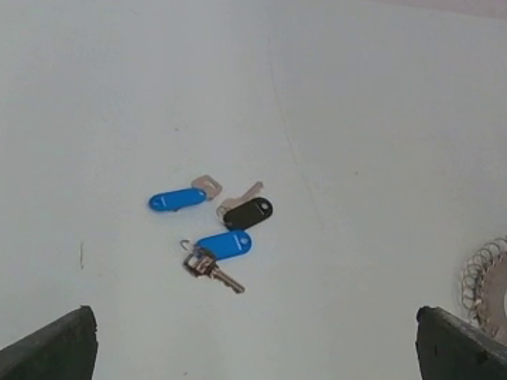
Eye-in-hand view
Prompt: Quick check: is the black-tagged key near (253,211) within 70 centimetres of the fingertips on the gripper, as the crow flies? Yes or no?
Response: Yes

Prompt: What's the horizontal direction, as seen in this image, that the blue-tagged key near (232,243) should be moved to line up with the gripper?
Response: Right

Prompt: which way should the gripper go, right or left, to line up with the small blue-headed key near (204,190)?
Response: Left

